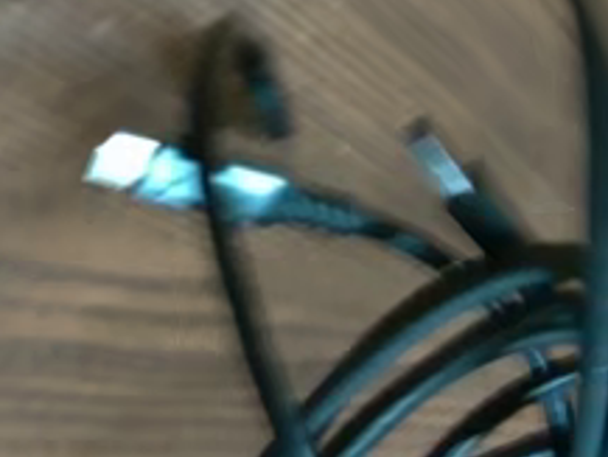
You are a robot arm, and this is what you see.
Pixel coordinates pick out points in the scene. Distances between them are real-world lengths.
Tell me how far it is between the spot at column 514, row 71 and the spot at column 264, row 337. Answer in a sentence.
Taking depth into account, the spot at column 514, row 71 and the spot at column 264, row 337 are 4.7 inches apart.
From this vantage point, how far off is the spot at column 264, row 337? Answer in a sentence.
Looking through the camera, the spot at column 264, row 337 is about 11.1 inches away.
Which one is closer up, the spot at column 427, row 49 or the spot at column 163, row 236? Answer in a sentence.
The spot at column 427, row 49 and the spot at column 163, row 236 differ in depth, and the closer of them is the spot at column 163, row 236.
